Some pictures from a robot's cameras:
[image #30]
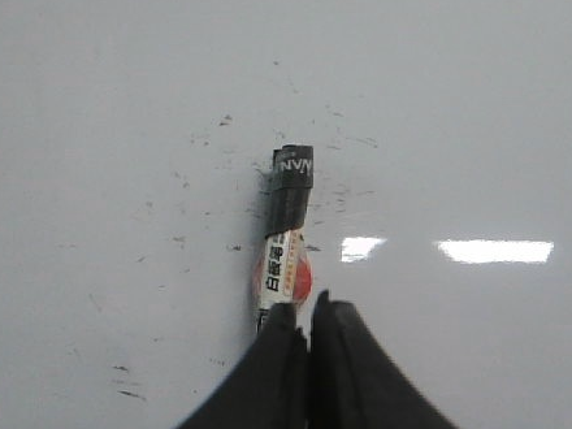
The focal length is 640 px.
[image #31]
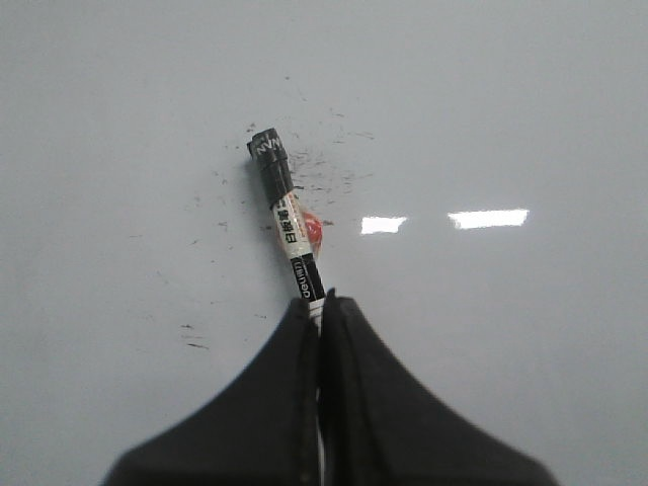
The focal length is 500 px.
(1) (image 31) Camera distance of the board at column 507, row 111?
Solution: About 13.1 inches.
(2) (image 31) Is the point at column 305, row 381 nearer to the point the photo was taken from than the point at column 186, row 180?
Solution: yes
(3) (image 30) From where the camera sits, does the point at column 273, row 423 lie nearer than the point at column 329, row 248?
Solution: yes
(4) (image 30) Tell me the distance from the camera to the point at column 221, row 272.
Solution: 13.0 inches.
